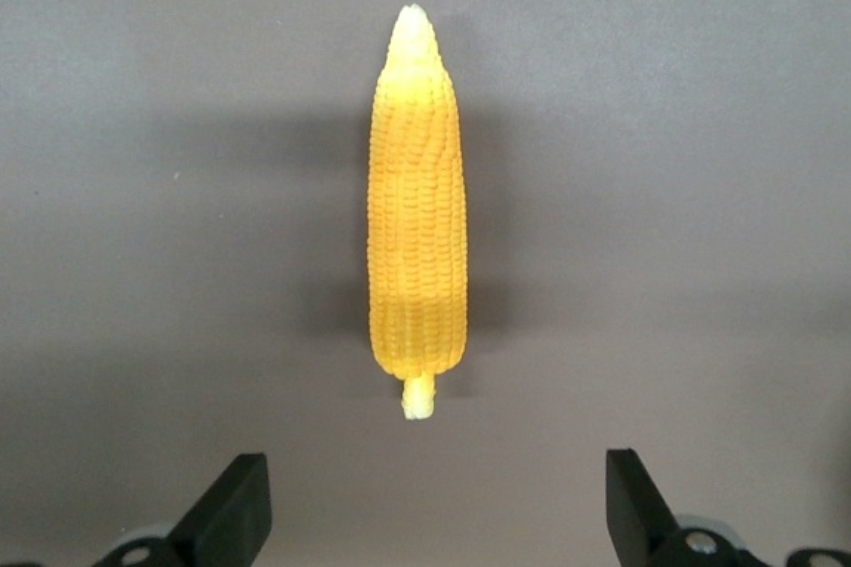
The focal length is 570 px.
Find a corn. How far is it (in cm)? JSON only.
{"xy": [416, 172], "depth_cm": 26.6}
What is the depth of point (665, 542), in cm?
10.8
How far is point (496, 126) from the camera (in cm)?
29.9
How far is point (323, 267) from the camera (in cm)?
32.1
